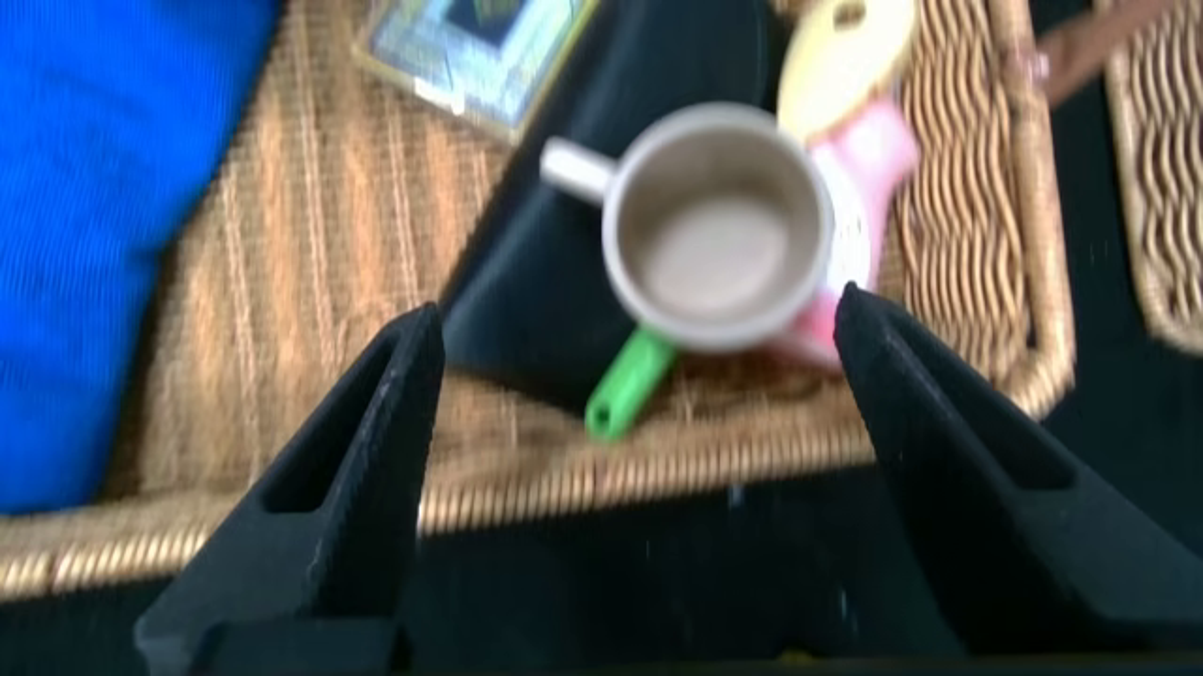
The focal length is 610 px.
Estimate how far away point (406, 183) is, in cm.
21.5
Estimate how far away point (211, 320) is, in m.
0.205
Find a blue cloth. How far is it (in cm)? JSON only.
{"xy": [94, 207], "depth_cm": 18.3}
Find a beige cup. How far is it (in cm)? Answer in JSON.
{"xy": [720, 226], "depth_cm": 18.4}
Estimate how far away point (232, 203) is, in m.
0.208
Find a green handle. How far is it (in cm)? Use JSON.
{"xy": [630, 385], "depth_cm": 18.4}
